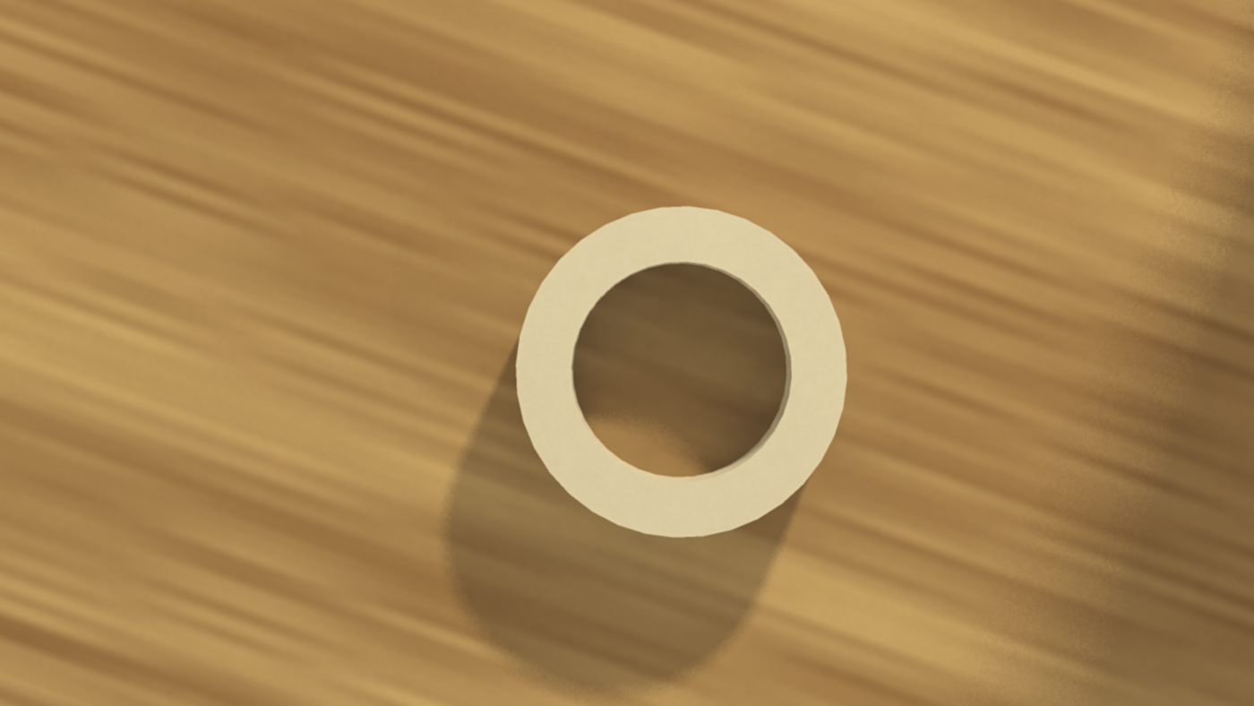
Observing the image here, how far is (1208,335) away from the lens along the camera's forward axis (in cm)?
60.7

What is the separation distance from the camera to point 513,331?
1.993 ft

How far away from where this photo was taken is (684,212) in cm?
58.8

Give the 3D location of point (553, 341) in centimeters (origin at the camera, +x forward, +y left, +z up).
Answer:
(58.8, 1.1, 0.2)

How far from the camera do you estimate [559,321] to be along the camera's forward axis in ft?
1.93

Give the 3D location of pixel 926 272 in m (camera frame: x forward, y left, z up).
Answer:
(0.607, -0.045, 0.012)

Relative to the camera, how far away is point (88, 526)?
0.61 m

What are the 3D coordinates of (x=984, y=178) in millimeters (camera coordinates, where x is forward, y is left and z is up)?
(607, -53, 26)

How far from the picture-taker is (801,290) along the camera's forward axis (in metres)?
0.59

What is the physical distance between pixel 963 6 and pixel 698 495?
85 mm

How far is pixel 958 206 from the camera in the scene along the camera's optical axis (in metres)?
0.61

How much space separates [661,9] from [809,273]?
49 millimetres

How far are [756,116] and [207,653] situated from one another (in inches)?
4.52

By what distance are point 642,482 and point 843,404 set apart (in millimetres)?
31

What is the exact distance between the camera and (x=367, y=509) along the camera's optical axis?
608 mm

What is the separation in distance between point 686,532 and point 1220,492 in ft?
0.27

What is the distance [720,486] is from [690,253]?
0.111ft

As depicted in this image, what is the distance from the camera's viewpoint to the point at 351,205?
23.90 inches
